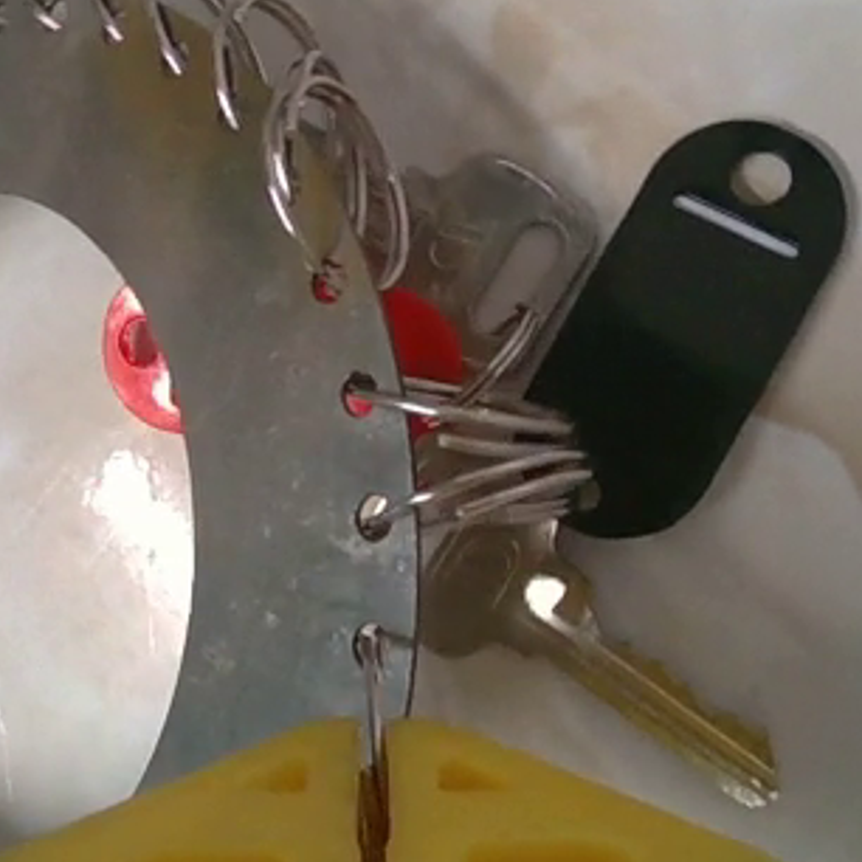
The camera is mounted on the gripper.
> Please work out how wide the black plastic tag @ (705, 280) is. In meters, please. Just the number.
0.022
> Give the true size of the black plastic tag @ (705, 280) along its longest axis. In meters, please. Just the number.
0.050
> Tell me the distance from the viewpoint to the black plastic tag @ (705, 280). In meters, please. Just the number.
0.121
